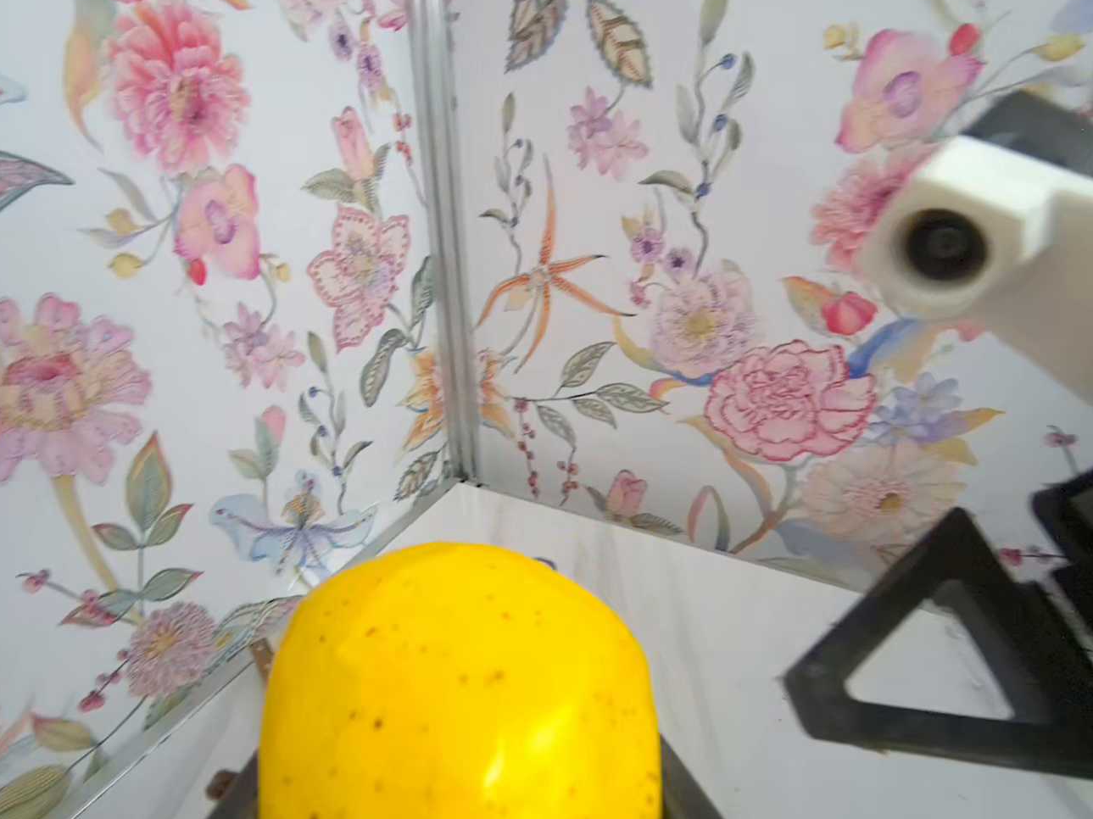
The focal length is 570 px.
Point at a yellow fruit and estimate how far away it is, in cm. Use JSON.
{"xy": [461, 753], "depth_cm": 6.1}
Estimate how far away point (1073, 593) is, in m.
0.15
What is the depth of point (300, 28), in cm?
55.6
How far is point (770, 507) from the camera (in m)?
0.67
